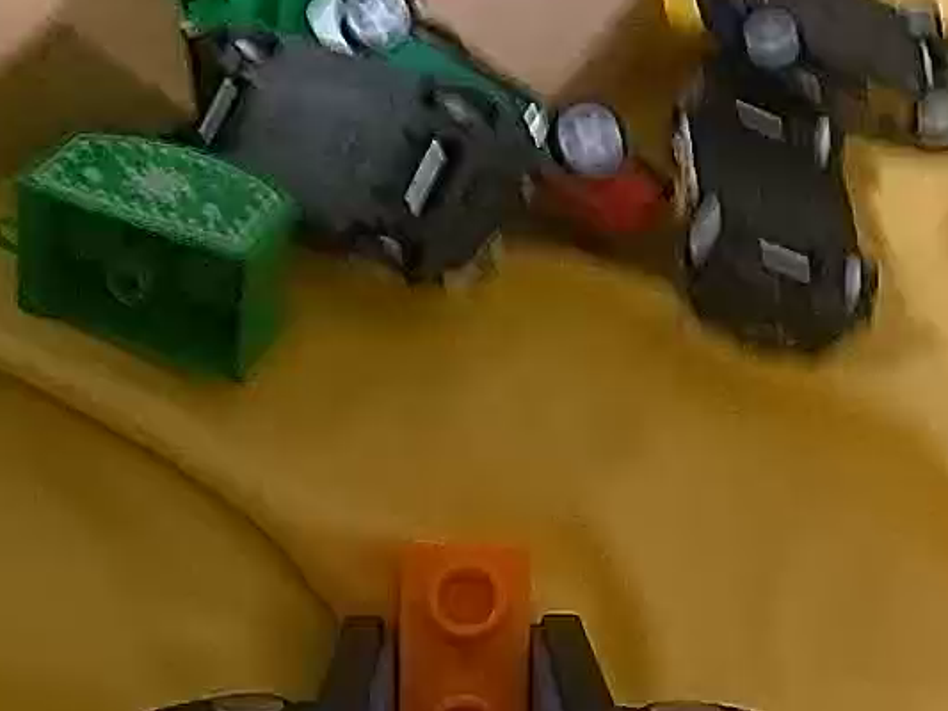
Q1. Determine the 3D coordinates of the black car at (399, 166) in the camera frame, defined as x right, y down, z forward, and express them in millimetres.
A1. [-9, -25, 178]

